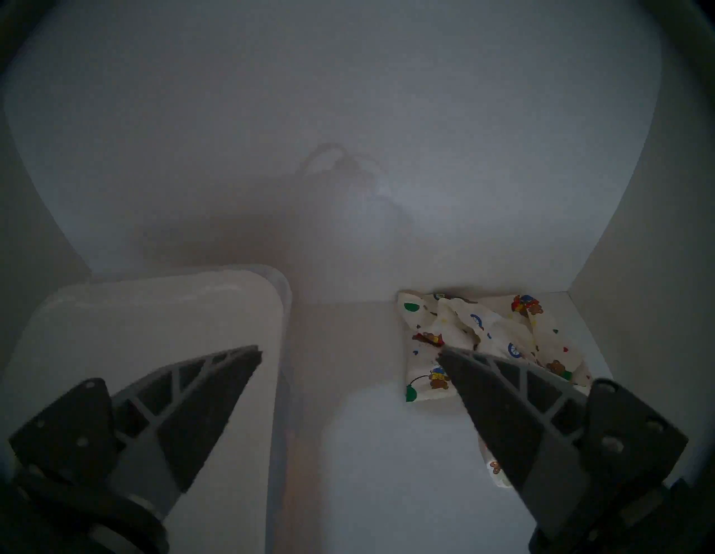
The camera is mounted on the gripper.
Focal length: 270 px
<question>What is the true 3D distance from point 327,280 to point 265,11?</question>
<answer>Looks like 38.0 cm.</answer>
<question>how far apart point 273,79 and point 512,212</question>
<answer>I'd say 36.1 cm.</answer>
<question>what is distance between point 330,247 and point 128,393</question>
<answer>They're about 37.7 cm apart.</answer>
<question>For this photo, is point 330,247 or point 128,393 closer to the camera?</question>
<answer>Point 128,393, by the look of it.</answer>
